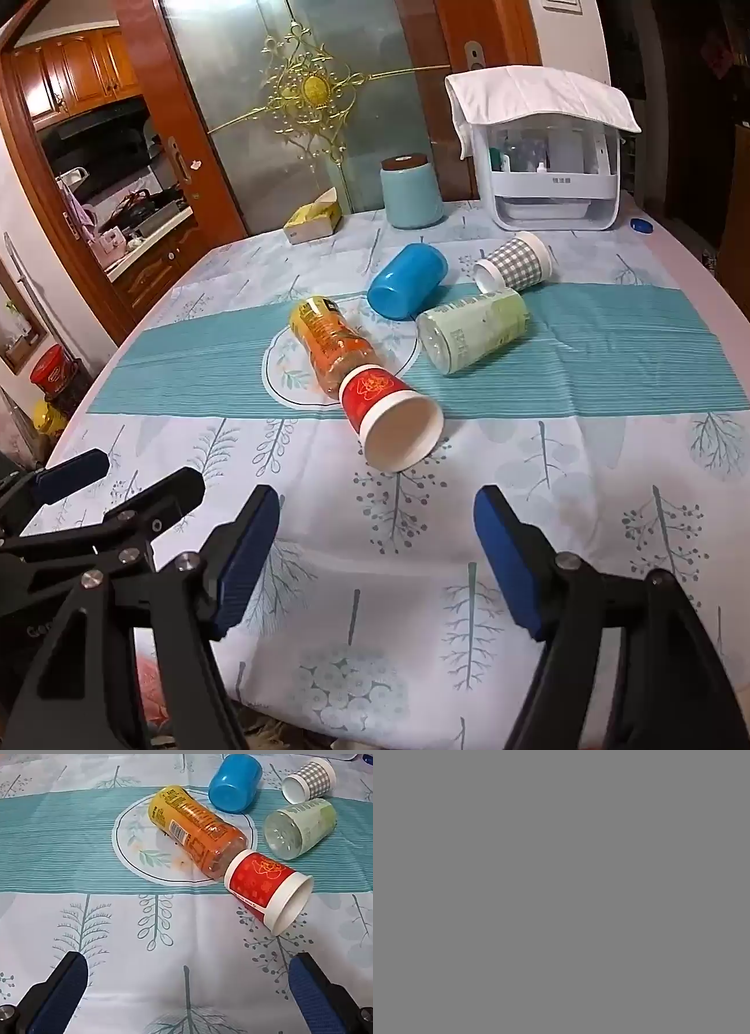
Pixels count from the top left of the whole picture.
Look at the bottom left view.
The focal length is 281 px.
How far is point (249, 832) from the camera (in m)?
0.392
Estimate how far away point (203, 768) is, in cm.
50.9
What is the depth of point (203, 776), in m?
0.489
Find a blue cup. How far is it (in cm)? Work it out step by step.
Position in the image: (234, 784)
Edges: (215, 772), (256, 795)
Size in the image = √((256 - 215)² + (795 - 772)²) = 47 px
True size ≈ 7.0 cm
Depth = focal length · true size / size in the image = 281 · 7.0 / 47 = 41.9 cm
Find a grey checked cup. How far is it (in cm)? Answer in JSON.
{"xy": [309, 779], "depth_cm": 40.3}
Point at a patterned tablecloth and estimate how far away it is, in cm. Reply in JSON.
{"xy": [96, 936], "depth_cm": 28.1}
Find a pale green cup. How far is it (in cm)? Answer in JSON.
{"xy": [300, 834], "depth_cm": 31.3}
